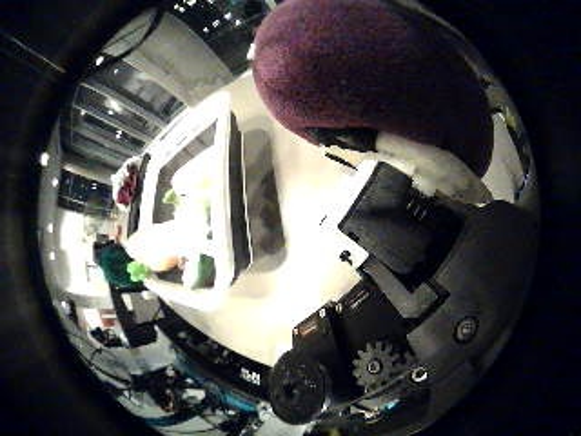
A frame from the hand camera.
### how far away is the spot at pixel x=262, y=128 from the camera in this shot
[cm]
About 30.0 centimeters

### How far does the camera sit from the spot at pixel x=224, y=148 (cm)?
About 15.7 centimeters

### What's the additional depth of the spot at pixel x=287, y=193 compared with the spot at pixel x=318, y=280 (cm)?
About 4.4 centimeters

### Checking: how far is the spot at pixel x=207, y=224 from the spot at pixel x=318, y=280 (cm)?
About 19.2 centimeters

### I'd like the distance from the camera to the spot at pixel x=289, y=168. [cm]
About 25.7 centimeters

